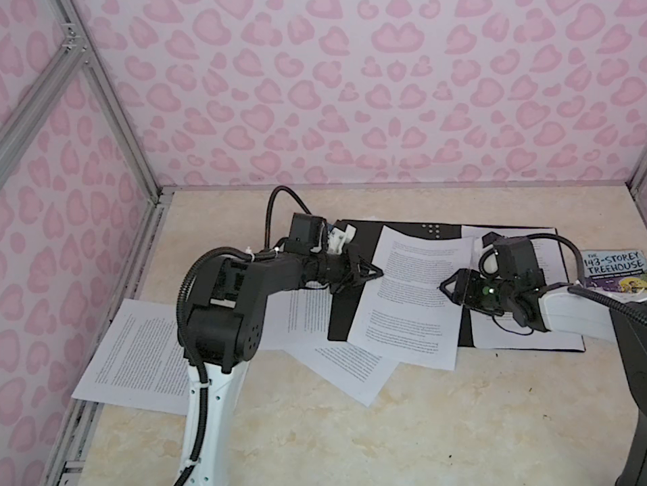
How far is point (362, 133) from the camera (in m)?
1.158
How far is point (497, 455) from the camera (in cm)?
84.2
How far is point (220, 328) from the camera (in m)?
0.628
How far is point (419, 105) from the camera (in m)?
1.098
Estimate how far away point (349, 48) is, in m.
1.005
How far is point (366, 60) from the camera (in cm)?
102.1
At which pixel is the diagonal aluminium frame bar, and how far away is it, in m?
(71, 53), 0.909 m
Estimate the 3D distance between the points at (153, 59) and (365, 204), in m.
0.541
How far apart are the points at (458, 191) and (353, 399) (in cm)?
57.3
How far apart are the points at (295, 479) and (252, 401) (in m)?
0.156
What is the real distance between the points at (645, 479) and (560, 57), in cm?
76.8
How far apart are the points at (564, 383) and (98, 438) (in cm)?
82.7
